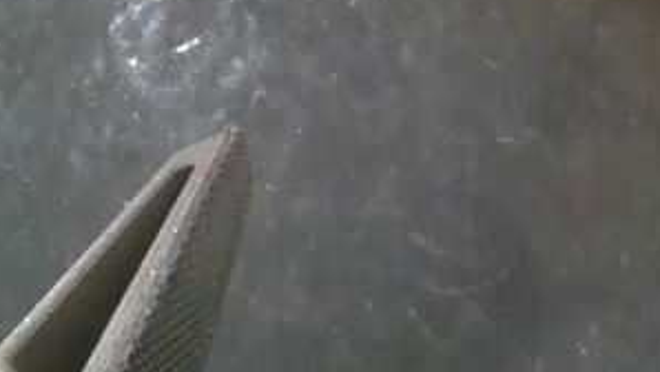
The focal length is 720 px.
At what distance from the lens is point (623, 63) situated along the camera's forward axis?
0.253 meters

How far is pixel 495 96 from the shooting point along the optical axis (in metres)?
0.270

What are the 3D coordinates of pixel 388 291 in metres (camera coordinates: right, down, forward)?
(0.023, 0.041, 0.278)

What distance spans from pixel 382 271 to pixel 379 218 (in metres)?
0.021

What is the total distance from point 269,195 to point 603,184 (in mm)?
133

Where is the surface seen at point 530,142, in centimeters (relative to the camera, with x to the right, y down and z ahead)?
(7.6, -1.6, 26.3)

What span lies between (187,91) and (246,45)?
3.3 cm

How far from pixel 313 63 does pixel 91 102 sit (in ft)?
0.338

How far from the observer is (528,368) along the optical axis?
0.836 feet

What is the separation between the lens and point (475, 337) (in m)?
0.263

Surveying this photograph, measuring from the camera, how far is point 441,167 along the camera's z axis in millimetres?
275

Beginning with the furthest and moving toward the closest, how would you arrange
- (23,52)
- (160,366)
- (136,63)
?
(23,52) → (136,63) → (160,366)

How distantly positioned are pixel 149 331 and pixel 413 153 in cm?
19.4

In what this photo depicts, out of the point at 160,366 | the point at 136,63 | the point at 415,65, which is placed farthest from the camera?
the point at 136,63

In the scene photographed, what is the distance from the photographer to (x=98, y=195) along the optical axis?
328 mm

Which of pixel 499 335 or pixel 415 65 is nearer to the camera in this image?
pixel 499 335

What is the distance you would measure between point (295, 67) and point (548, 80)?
103mm

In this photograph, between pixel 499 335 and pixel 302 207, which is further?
pixel 302 207

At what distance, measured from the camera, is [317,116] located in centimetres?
29.6

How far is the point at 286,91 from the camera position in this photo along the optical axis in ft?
0.991

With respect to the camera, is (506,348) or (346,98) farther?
(346,98)

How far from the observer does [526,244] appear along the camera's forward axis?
0.260 m

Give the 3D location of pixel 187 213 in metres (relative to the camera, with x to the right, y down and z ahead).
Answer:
(-0.021, 0.004, 0.114)
